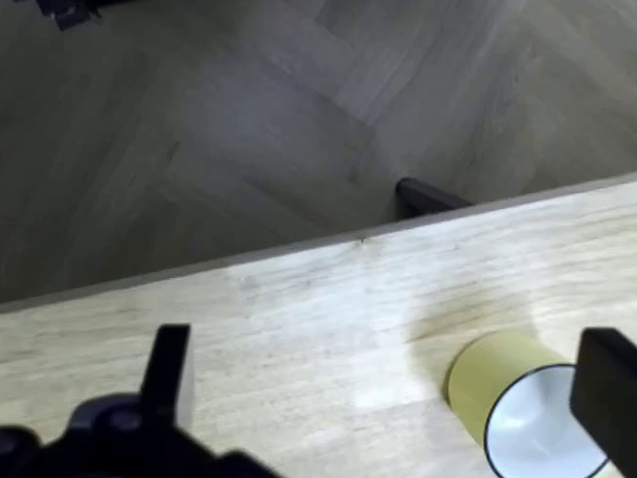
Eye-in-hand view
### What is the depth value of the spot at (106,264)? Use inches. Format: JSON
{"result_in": 47.9}

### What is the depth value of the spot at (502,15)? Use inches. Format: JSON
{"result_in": 49.8}

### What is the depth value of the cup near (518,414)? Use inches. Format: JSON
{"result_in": 22.3}

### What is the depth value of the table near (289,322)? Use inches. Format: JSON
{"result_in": 20.8}

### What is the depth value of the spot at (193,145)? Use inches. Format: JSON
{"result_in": 47.5}

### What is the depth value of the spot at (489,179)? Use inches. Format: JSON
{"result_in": 51.9}

